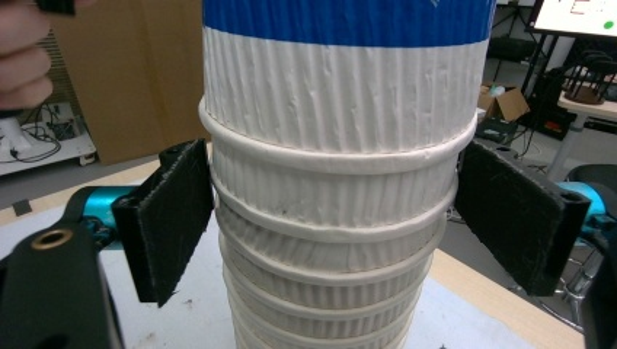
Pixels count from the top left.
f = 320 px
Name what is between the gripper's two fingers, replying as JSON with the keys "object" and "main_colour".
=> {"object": "stack of ribbed cups", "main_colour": "white"}
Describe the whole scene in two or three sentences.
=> A tall stack of white ribbed cups with a blue band near the top stands between the two black-padded fingers of a gripper, over a table with a white surface and a wooden edge. Part of a person's hand shows at the upper left. Behind are a large brown cardboard panel, some cables, an open cardboard box and part of a lit screen.
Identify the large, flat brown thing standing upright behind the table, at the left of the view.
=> A cardboard sheet or panel
Is the blue cup at (349, 19) set back farther from the camera than the spot at pixel (309, 332)? Return a boolean.
=> False
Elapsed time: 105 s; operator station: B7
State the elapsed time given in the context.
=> 105 s
